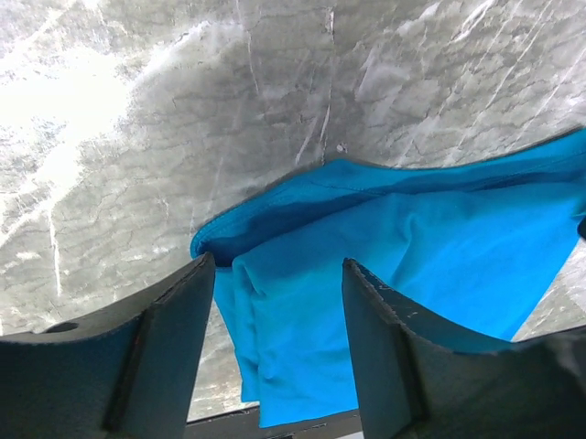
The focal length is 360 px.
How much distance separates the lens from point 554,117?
0.19 metres

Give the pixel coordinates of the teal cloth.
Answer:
(412, 238)

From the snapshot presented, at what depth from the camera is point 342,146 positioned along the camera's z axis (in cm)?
17.3

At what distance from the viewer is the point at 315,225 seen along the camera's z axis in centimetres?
18.2

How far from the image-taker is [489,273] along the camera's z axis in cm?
23.4

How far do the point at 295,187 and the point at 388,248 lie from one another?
5.7cm

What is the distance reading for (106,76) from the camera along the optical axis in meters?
0.13

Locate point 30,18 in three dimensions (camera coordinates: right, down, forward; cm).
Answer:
(-8.4, -6.5, 11.4)

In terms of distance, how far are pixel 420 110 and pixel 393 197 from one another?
4.5cm

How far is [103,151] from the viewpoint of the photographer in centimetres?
14.7

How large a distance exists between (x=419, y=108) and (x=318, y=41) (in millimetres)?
61

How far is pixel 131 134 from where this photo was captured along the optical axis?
0.14 meters

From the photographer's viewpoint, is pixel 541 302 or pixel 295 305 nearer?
pixel 295 305

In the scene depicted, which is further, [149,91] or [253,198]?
[253,198]

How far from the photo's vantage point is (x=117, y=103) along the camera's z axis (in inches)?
5.36

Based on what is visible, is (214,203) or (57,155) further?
(214,203)

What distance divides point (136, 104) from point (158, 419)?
0.362ft

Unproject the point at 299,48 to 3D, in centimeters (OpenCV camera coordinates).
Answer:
(0.3, -6.8, 14.0)
